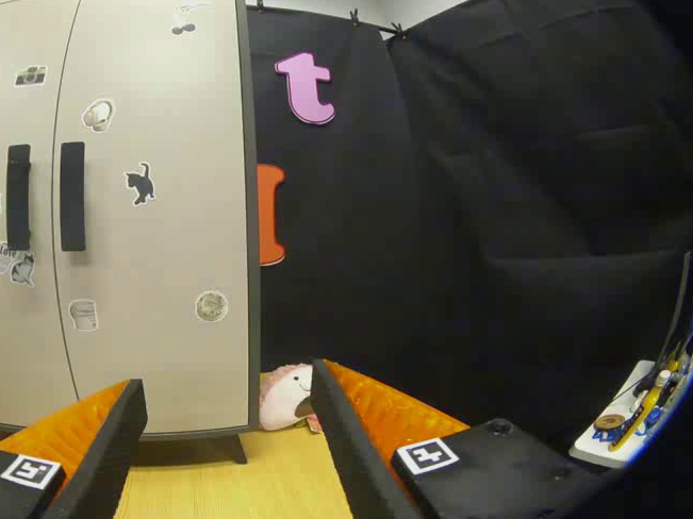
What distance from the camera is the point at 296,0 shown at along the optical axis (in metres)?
0.92

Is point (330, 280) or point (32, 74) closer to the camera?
point (32, 74)

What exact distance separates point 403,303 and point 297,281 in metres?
0.43

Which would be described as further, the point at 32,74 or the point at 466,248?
the point at 466,248

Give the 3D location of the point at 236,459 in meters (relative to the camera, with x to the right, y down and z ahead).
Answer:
(-0.183, 0.494, 0.593)

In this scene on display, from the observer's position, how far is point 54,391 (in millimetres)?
333

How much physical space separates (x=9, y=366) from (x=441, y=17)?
1.61 m

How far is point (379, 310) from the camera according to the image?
3.977ft

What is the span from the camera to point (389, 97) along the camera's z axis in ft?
3.66

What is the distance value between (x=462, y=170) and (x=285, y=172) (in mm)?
584

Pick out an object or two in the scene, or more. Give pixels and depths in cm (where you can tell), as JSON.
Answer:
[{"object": "matching handle", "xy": [72, 196], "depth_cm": 28.7}, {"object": "wooden table", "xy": [216, 514]}, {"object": "black vertical handle", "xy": [19, 196], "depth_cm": 25.3}, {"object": "beige double-door shoe cabinet", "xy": [162, 269], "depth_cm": 39.3}]

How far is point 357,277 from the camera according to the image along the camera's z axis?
1.14m

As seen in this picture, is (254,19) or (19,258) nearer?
(19,258)

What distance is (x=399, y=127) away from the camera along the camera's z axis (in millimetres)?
1147

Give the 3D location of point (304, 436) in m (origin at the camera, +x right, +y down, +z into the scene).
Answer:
(-0.057, 0.474, 0.713)

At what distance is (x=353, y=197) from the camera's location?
3.571ft

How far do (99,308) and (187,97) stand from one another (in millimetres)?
354

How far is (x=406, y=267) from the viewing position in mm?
1229
